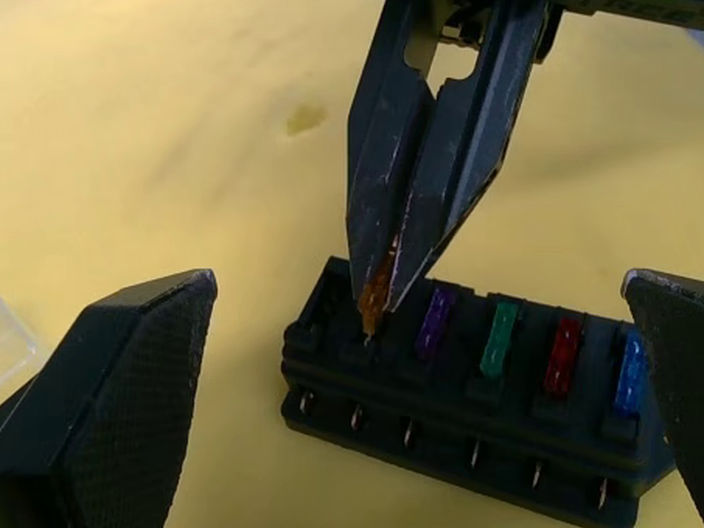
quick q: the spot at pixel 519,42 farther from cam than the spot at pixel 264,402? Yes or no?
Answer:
No
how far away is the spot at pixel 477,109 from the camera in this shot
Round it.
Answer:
About 5 inches
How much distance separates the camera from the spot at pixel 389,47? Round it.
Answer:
About 5 inches
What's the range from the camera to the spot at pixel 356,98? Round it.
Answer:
About 5 inches
